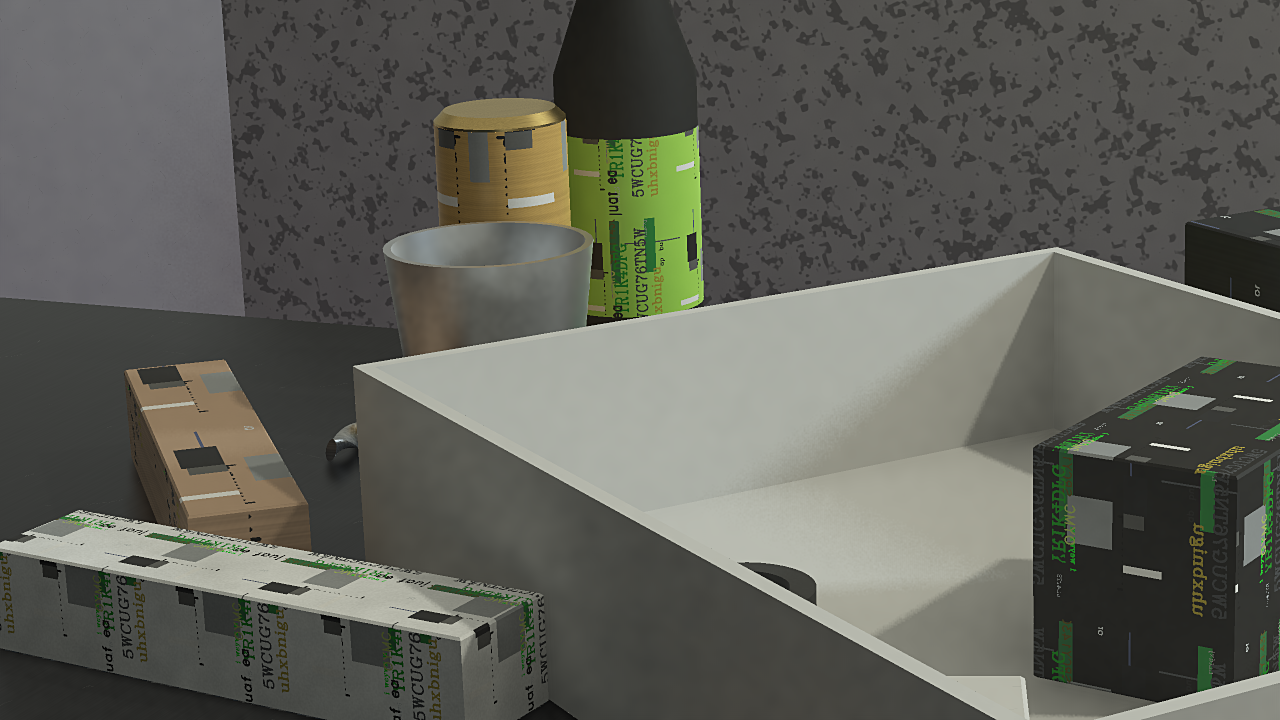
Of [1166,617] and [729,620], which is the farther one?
[1166,617]

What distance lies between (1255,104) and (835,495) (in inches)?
21.55

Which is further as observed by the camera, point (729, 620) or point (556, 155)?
point (556, 155)

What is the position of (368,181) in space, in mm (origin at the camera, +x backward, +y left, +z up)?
(-1734, 167, 110)

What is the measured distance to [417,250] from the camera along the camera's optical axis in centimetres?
108.3

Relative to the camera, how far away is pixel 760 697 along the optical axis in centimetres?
75.0

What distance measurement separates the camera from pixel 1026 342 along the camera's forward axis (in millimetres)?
1107

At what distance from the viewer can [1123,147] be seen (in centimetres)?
153.3

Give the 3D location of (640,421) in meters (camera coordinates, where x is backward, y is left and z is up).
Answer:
(-1.030, 0.000, -0.022)

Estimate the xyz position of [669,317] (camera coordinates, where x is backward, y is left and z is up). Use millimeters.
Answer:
(-1026, -11, 15)

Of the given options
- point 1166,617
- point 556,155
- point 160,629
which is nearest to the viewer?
point 1166,617

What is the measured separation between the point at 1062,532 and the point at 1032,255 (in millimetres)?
268

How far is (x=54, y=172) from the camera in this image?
391.2cm

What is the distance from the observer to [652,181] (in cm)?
116.0

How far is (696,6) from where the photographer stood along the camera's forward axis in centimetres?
161.5

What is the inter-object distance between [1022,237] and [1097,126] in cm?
7.7

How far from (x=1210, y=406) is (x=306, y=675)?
0.29 metres

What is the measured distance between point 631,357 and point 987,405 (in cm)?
16.3

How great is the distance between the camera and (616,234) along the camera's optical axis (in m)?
1.17

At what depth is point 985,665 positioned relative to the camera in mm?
878

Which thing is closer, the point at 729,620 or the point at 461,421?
the point at 729,620

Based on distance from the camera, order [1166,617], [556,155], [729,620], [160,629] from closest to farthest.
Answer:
[729,620] < [1166,617] < [160,629] < [556,155]

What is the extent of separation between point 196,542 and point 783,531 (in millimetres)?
216
